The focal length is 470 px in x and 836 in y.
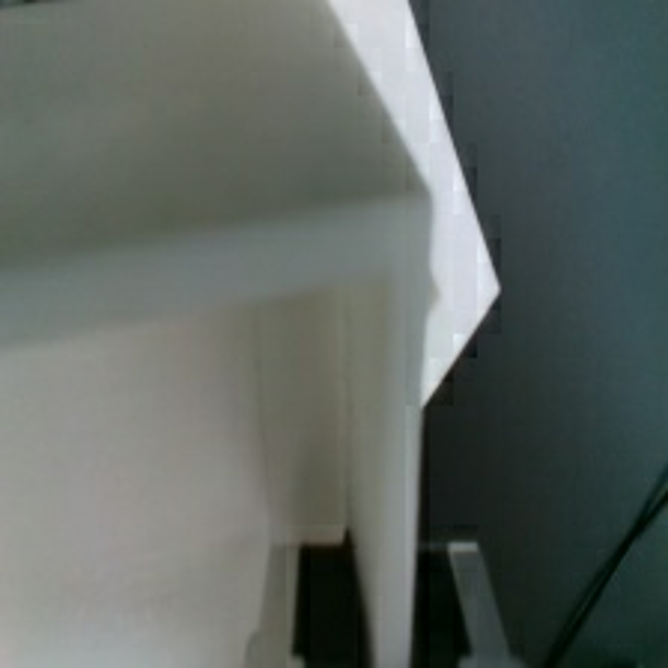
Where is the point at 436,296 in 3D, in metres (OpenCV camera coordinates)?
(0.037, -0.007, 0.179)

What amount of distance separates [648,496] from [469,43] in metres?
0.25

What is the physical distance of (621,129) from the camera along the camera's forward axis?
22.5 centimetres

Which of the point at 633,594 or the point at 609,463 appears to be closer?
the point at 609,463

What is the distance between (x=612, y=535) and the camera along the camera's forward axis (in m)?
0.32

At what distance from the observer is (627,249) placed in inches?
9.78

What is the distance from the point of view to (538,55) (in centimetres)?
19.9

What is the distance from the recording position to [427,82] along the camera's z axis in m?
0.15

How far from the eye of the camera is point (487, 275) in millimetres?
183

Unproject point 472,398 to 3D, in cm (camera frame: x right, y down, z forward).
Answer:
(6.9, 2.0, 24.4)

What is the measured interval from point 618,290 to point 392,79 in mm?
176

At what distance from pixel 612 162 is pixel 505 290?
0.202 feet

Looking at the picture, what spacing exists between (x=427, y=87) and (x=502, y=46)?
5.8cm

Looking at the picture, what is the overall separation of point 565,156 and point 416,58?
105 mm

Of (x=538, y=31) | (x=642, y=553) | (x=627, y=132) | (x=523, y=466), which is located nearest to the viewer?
(x=538, y=31)

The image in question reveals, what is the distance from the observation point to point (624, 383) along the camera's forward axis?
280mm

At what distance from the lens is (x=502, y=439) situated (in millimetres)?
260

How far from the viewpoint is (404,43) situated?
0.15 m

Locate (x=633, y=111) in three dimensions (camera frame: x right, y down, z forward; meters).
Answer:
(0.140, -0.058, 0.224)

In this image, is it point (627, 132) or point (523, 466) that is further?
point (523, 466)

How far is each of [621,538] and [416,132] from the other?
0.28m

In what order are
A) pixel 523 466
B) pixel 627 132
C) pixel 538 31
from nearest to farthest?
pixel 538 31
pixel 627 132
pixel 523 466

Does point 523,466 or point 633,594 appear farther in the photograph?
point 633,594
